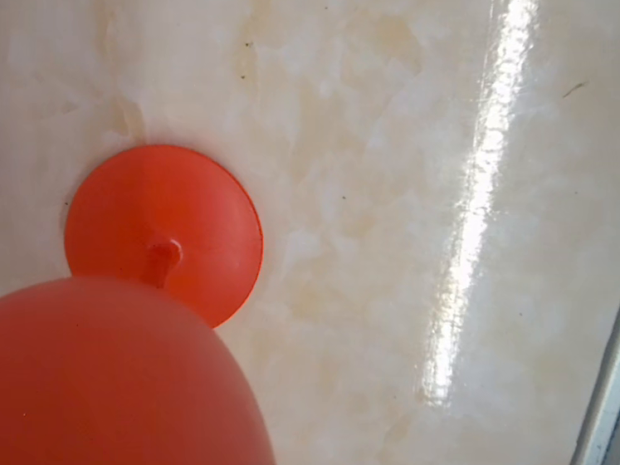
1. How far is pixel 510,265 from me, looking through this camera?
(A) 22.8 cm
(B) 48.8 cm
(A) 22.8 cm
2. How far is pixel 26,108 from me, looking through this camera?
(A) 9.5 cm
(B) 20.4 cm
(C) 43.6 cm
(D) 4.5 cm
(B) 20.4 cm
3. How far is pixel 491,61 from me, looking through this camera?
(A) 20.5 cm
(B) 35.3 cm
(A) 20.5 cm
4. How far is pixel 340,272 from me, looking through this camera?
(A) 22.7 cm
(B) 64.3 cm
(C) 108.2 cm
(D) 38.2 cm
(A) 22.7 cm
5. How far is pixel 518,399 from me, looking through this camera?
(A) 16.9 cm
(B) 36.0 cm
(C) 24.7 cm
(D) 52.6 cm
(C) 24.7 cm
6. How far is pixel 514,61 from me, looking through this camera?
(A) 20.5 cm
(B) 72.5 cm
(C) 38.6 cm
(A) 20.5 cm
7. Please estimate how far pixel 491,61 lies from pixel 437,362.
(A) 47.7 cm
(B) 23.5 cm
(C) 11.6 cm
(C) 11.6 cm
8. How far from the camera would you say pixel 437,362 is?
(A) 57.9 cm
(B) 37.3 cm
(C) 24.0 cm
(C) 24.0 cm
